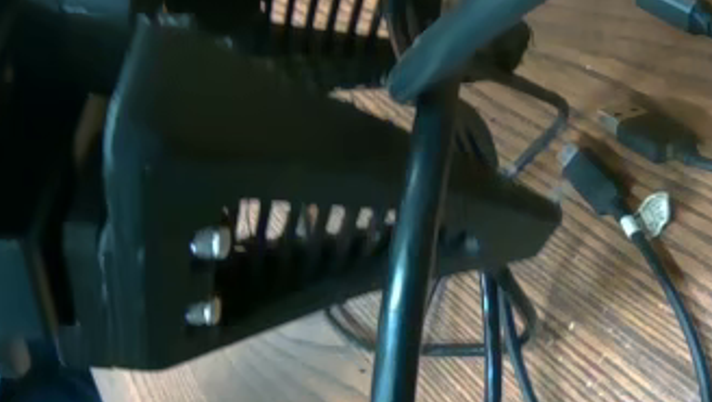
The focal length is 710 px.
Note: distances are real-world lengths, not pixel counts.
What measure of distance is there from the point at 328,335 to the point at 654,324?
18.3 centimetres

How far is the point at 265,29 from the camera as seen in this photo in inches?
6.38

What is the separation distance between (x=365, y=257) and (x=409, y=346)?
45mm

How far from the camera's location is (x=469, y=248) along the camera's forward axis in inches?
5.07

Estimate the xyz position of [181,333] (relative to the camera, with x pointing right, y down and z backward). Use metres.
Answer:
(-0.029, 0.022, -0.118)

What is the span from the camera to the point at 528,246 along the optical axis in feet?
0.428

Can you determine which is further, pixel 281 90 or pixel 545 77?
pixel 545 77

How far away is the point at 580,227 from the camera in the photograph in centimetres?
23.5

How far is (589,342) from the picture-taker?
227mm

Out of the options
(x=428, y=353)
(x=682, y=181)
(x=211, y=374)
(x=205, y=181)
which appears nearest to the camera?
(x=205, y=181)

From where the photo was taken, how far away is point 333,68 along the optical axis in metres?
0.167

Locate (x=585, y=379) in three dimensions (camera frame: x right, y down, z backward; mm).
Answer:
(76, 59, -227)

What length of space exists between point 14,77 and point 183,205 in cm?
2.9

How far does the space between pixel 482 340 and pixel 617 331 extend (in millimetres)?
61

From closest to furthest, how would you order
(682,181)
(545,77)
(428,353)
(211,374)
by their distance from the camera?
(682,181) < (545,77) < (428,353) < (211,374)

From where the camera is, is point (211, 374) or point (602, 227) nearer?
point (602, 227)

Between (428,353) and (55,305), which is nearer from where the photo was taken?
(55,305)

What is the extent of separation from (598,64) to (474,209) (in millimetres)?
142

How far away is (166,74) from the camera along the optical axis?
88mm

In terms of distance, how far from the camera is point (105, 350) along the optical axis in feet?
0.387

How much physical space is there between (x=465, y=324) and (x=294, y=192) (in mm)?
191

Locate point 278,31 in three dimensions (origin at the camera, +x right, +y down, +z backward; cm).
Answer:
(-1.8, -4.0, -16.8)

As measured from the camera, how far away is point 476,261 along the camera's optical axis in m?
0.131
